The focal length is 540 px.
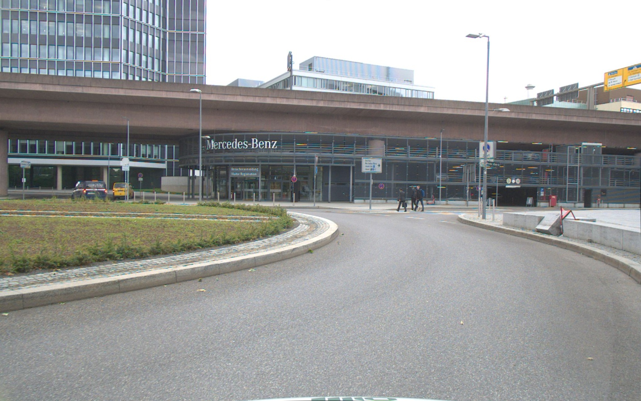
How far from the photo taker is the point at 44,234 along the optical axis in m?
11.1

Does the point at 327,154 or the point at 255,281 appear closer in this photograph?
the point at 255,281

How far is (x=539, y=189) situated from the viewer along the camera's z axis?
216ft

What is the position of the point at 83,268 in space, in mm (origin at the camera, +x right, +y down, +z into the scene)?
(-3716, 1036, 8279)

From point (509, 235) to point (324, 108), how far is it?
44.1 meters

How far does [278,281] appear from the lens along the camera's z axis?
8600 mm

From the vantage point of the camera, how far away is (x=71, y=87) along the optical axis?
54487mm

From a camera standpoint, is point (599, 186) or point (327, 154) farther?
point (599, 186)

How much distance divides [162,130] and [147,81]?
300 inches

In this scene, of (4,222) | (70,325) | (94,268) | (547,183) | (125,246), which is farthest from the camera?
(547,183)

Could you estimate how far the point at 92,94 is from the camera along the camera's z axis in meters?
55.5

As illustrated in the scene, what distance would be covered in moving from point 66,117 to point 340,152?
108 ft

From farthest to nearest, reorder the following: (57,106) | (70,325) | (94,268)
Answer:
(57,106)
(94,268)
(70,325)

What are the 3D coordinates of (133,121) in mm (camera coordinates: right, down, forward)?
(-21247, -8013, 59661)

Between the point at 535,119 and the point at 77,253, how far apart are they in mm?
67951

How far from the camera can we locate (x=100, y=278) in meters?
7.82

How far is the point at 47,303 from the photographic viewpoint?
6.36 m

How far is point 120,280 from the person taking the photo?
7417 millimetres

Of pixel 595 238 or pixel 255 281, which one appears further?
pixel 595 238

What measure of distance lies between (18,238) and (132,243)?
6.68 feet

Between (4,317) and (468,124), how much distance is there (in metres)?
67.5

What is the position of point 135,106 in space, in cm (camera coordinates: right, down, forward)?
(-2104, -954, 5971)

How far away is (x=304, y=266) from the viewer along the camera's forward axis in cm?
1023
